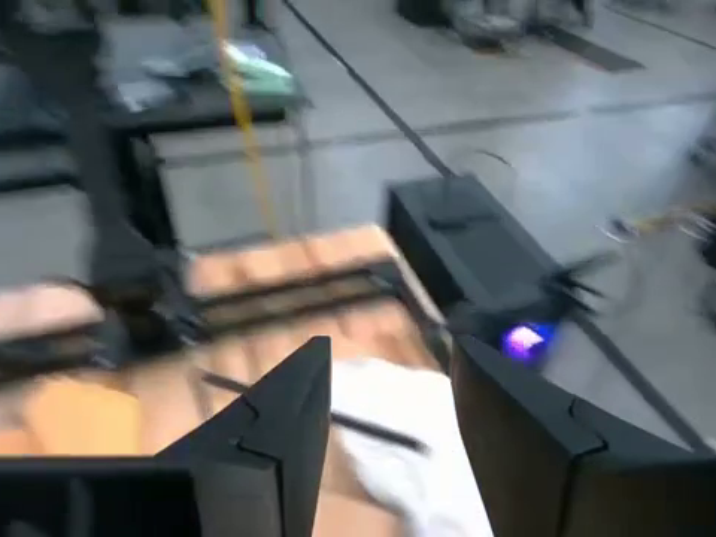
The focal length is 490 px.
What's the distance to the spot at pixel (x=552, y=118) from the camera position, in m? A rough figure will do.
3.24
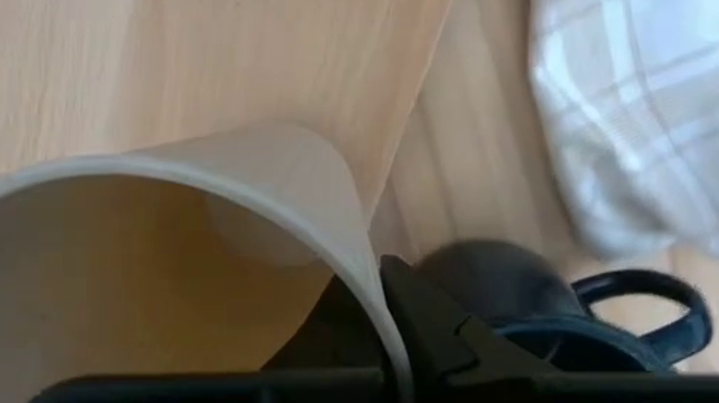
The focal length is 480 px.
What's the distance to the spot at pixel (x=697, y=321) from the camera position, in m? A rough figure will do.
0.17
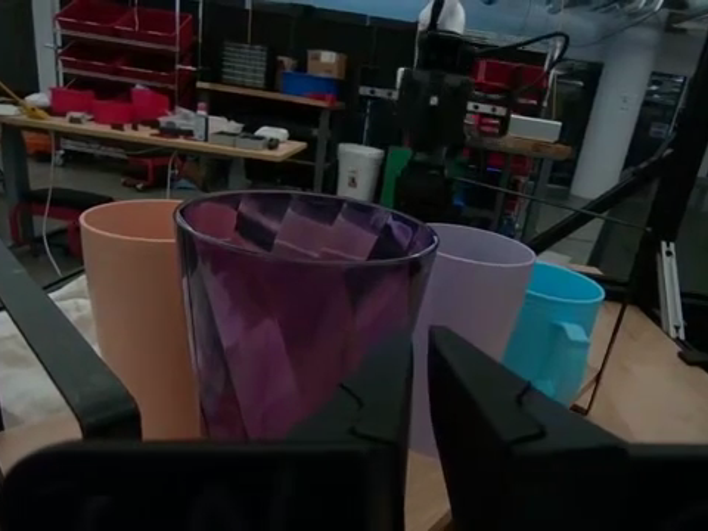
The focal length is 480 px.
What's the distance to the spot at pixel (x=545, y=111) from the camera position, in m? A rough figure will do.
4.27
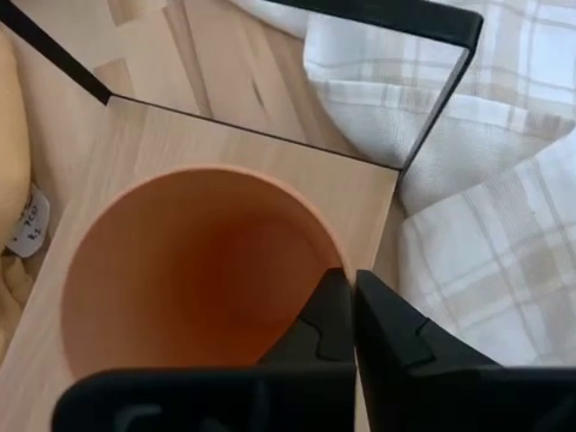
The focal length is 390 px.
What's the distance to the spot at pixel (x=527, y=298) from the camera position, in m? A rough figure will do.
0.22
